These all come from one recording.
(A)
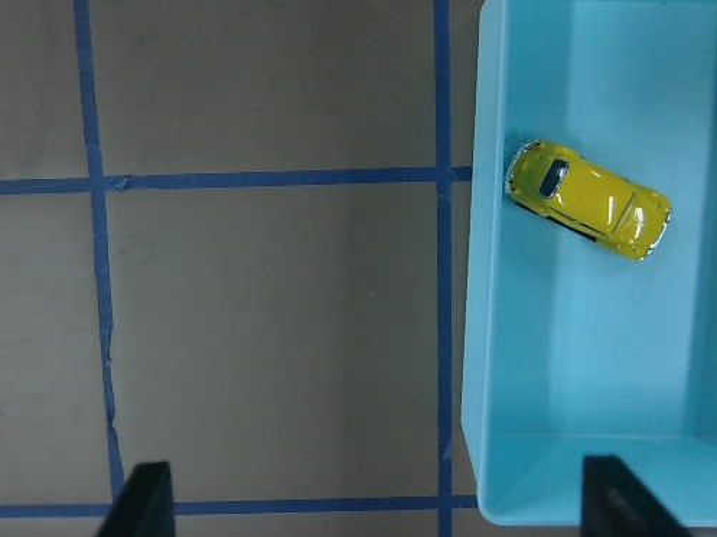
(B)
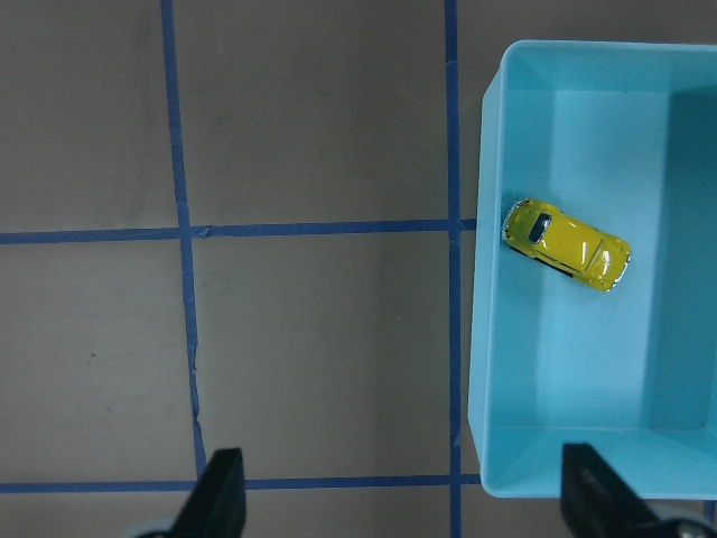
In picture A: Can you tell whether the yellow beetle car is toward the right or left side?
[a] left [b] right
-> [b] right
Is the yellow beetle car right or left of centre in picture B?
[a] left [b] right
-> [b] right
